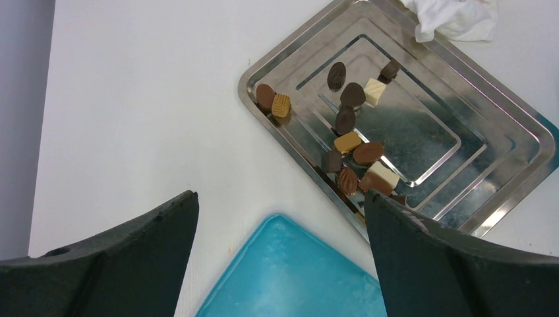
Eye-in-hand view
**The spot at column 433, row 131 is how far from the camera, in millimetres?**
357 mm

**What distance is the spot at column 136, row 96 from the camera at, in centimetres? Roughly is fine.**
42 cm

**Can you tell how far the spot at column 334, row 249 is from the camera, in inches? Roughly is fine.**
13 in

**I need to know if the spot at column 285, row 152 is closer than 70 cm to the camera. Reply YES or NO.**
YES

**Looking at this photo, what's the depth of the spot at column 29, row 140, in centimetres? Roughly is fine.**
43 cm

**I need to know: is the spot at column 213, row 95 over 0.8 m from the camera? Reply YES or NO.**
NO

